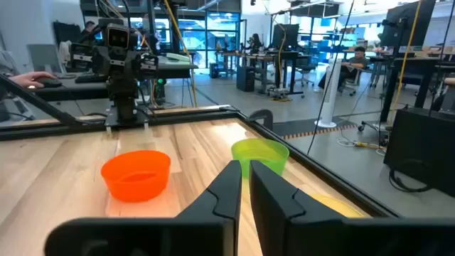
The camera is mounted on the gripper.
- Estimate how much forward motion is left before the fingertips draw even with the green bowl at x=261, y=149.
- 0.377 meters
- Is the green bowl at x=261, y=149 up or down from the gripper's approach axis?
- down
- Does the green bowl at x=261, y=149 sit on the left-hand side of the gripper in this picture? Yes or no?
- no
